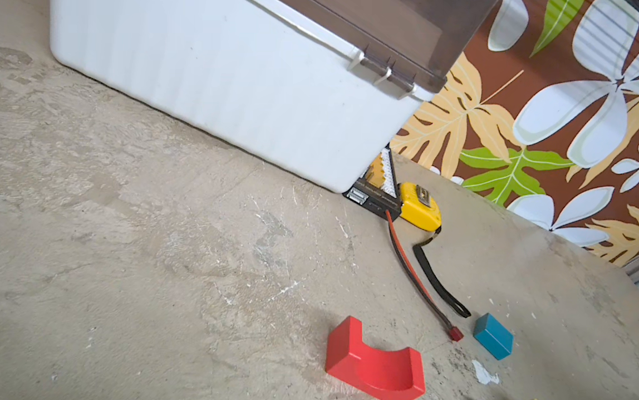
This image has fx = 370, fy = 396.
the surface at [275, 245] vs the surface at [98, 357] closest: The surface at [98, 357].
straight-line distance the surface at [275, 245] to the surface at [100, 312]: 5.8 inches.
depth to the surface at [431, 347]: 13.3 inches.
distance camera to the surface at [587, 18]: 21.4 inches.
